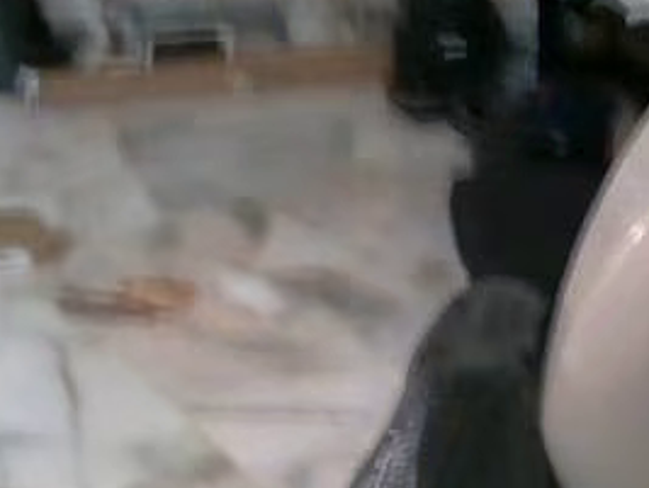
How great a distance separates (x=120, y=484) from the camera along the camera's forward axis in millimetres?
1301

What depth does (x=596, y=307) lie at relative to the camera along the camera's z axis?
0.057m

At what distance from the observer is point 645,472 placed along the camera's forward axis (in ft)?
0.194

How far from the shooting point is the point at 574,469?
6.1cm

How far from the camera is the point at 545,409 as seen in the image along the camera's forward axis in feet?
0.206

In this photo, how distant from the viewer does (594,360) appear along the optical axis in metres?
0.058

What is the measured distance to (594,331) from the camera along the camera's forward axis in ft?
0.188

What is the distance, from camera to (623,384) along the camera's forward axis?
0.058m
